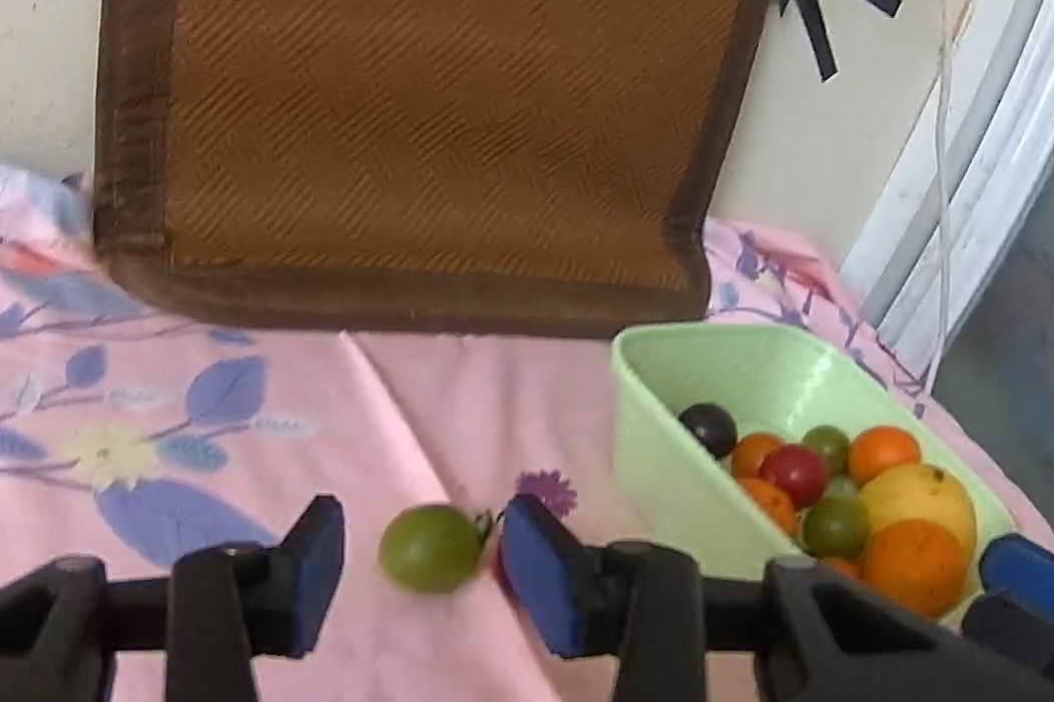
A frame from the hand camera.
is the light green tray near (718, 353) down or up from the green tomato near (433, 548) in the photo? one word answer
Up.
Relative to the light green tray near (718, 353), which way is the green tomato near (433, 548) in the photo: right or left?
Left.
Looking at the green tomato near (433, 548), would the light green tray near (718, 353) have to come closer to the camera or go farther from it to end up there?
Closer.
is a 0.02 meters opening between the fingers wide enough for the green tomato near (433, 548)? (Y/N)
N.
